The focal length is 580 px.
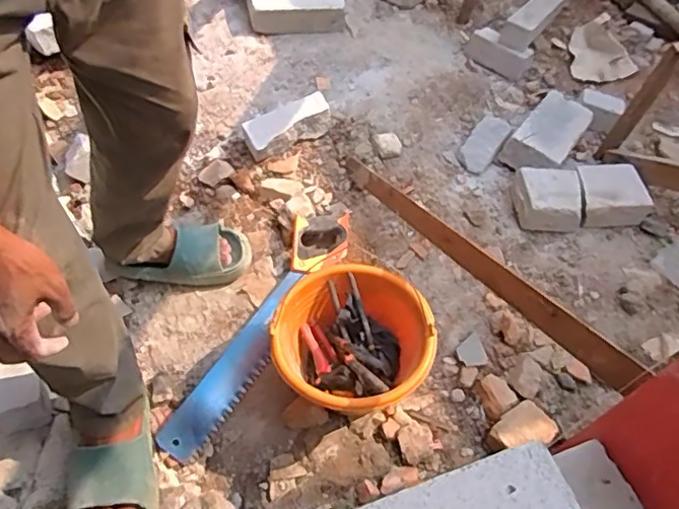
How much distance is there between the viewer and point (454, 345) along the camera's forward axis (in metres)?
1.090

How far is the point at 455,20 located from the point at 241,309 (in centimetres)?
119.2

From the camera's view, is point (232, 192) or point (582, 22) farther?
point (582, 22)

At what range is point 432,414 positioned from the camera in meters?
1.010

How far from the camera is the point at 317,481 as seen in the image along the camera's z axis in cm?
93.2

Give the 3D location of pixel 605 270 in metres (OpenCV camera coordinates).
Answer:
(0.561, 0.033, 1.224)

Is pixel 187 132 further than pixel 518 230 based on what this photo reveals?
No

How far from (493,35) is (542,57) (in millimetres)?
163

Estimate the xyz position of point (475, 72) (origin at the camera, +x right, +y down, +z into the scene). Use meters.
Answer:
(0.375, -0.503, 1.601)

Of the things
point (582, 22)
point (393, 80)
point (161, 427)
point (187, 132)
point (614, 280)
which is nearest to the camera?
point (187, 132)

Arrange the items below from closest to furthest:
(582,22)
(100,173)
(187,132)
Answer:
(187,132) → (100,173) → (582,22)

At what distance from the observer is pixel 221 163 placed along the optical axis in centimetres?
131.5

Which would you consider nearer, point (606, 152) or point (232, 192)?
point (232, 192)

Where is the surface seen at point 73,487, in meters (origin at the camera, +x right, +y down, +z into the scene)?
(-0.391, 0.343, 0.853)

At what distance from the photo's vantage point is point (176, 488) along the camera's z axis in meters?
0.918

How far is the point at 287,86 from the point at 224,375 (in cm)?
79.8

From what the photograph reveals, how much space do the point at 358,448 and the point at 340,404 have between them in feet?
0.564

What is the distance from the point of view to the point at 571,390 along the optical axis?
41.42 inches

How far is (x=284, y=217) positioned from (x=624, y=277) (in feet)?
2.361

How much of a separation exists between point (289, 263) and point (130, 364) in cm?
38.0

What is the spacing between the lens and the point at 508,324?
1.097 metres

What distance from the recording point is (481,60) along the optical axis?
1629 mm

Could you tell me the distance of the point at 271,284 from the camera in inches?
44.62
